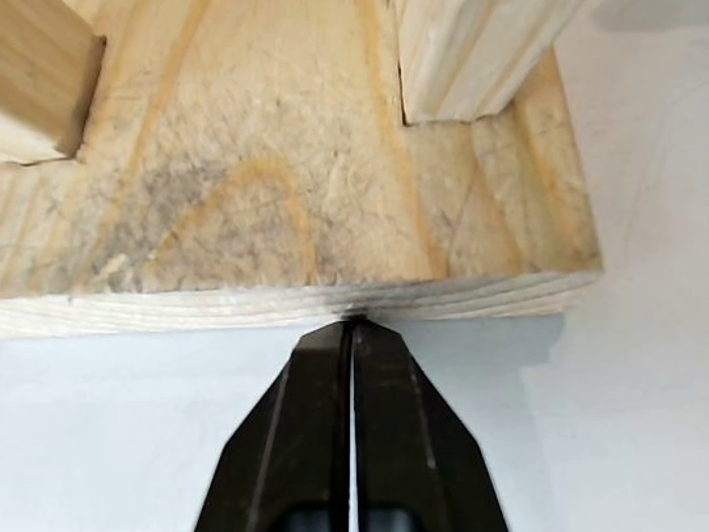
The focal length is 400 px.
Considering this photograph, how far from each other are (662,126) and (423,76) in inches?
3.16

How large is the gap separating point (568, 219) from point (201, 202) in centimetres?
7.2

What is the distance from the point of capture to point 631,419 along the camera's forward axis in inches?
3.45

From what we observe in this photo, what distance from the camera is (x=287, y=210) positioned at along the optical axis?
81mm

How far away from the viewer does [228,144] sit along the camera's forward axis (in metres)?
0.089

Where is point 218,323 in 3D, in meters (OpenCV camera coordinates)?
(-0.034, 0.014, 0.099)

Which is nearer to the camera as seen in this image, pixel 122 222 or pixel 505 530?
pixel 505 530

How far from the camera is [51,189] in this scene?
9.1 centimetres

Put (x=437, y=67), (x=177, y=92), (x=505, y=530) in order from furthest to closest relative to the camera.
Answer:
(x=177, y=92) > (x=437, y=67) > (x=505, y=530)

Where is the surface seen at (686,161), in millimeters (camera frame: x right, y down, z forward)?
(86, -27, 108)

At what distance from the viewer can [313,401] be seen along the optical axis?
0.061 meters

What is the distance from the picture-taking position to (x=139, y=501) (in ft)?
0.314

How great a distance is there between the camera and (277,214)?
8.1 centimetres

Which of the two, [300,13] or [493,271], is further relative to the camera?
[300,13]

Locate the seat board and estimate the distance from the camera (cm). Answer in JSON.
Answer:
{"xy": [261, 160], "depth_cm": 8.7}

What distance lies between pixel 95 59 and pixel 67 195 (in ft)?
0.121

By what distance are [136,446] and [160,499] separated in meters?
0.016

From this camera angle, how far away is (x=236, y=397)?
0.337 feet
